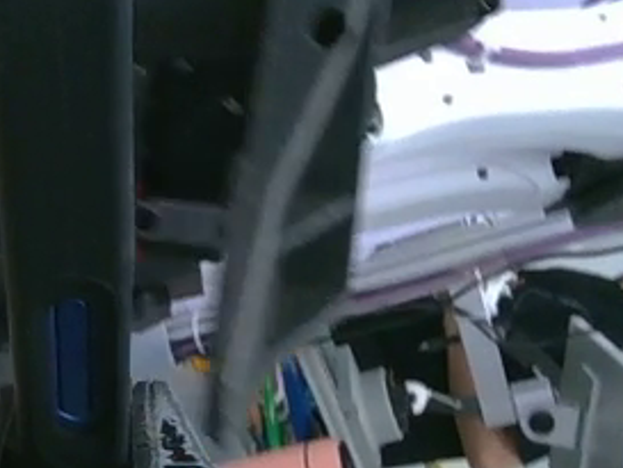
Query: Roughly how far is the spot at pixel [466, 149] from the spot at pixel [265, 53] in the actual scene?
[A] 28.9 centimeters
[B] 116.6 centimeters
[C] 58.1 centimeters
Result: A
Query: Tell me the distance between the camera and the spot at pixel [466, 149].
[A] 46.3 centimeters
[B] 77.2 centimeters
Result: A
Query: Please determine whether the spot at pixel [265, 53] is closer to the camera than the spot at pixel [44, 65].
[A] No
[B] Yes
Result: A
Query: Distance of the spot at pixel [562, 67] from the lens?
[A] 9.3 centimeters
[B] 43.4 centimeters
[C] 15.5 centimeters
[D] 25.9 centimeters
Result: B
Query: Along the viewing direction, how far away is the spot at pixel [256, 297]?
[A] 63.6 centimeters
[B] 16.0 centimeters
[C] 31.9 centimeters
[D] 126.7 centimeters
Result: B
Query: is the spot at pixel [389, 359] closer than 350 centimeters to the camera
[A] No
[B] Yes
Result: B
